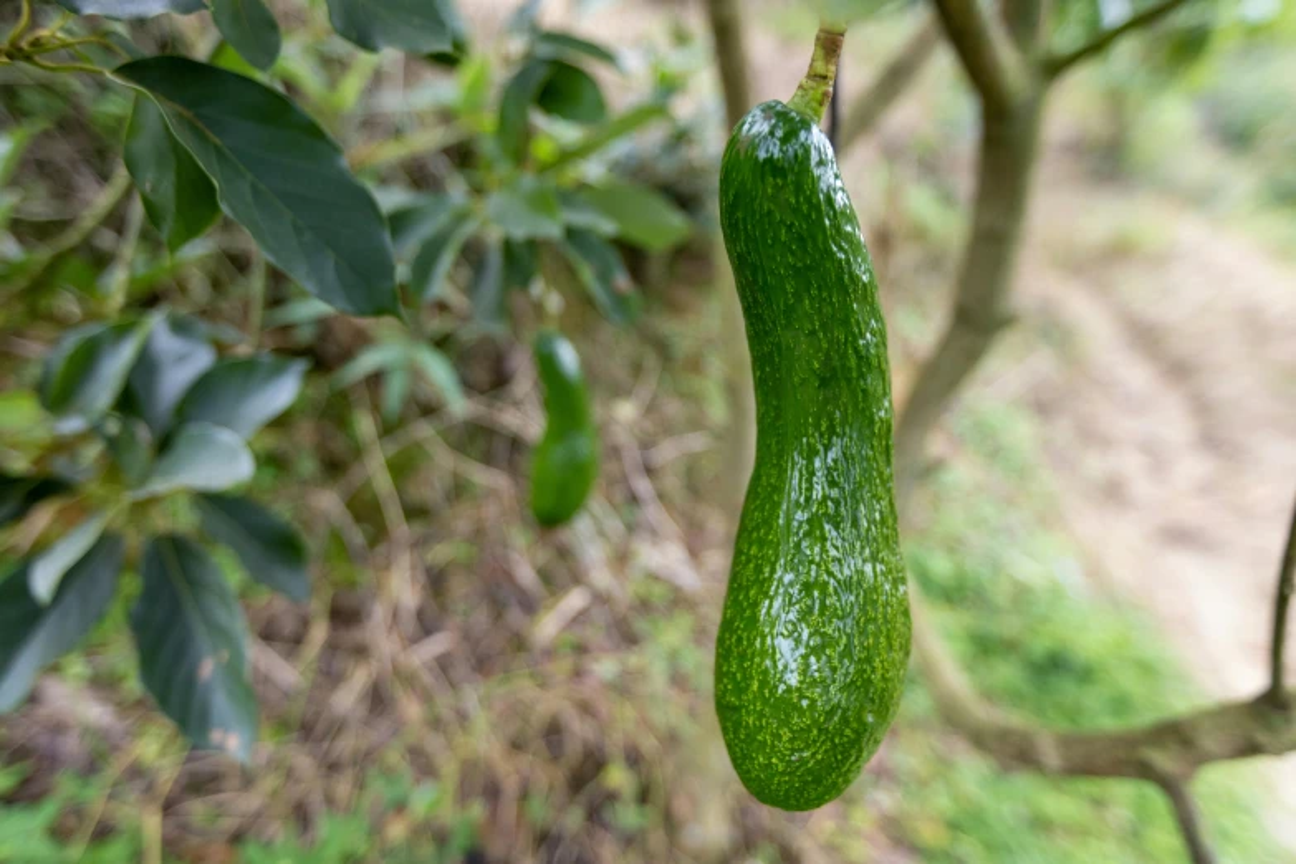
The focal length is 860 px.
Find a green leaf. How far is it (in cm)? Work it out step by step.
Location: (277, 179)
Opposite edges: (158, 57), (396, 308)
Size in the image = √((396 - 158)² + (308 - 57)²) = 346 px
Actual size ≈ 14.0 cm
Distance from the camera = focal length × actual size / size in the image = 860 × 14.0 / 346 = 34.8 cm
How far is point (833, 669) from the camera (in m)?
0.292
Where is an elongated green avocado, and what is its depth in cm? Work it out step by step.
Location: (810, 479)
Opposite edges: (795, 111), (815, 806)
Size in the image = √((815 - 795)² + (806 - 111)²) = 695 px
Actual size ≈ 24.7 cm
Distance from the camera = focal length × actual size / size in the image = 860 × 24.7 / 695 = 30.6 cm
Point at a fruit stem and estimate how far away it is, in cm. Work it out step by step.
Location: (820, 73)
Opposite edges: (806, 115), (835, 25)
Size in the image = √((835 - 806)² + (115 - 25)²) = 95 px
Actual size ≈ 3.2 cm
Distance from the camera = focal length × actual size / size in the image = 860 × 3.2 / 95 = 29.0 cm
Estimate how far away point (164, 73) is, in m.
0.331
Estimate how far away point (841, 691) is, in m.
0.291
